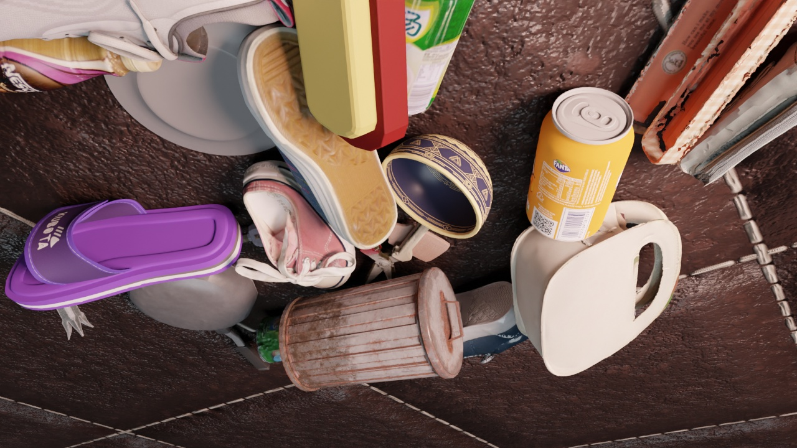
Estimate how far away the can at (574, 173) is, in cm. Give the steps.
Edge pixels: (604, 89), (549, 238)
Real size across the view: about 14.9 cm
Size in the image = sqrt((604 - 549)^2 + (238 - 89)^2) = 159 px
Focal length: about 570 px
Depth = focal length * real size / size in the image = 570 * 14.9 / 159 = 53.4 cm
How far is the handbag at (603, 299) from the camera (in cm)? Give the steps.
Edge pixels: (611, 202), (611, 354)
Real size across the view: about 17.6 cm
Size in the image = 354 - 202 = 152 px
Depth = focal length * real size / size in the image = 570 * 17.6 / 152 = 66.0 cm
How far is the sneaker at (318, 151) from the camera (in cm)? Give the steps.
Edge pixels: (249, 35), (385, 239)
Real size across the view: about 22.5 cm
Size in the image = sqrt((385 - 249)^2 + (239 - 35)^2) = 245 px
Depth = focal length * real size / size in the image = 570 * 22.5 / 245 = 52.3 cm
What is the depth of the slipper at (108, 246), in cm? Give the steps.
Edge pixels: (7, 276), (240, 229)
Real size across the view: about 26.1 cm
Size in the image = sqrt((240 - 7)^2 + (276 - 229)^2) = 238 px
Depth = focal length * real size / size in the image = 570 * 26.1 / 238 = 62.5 cm
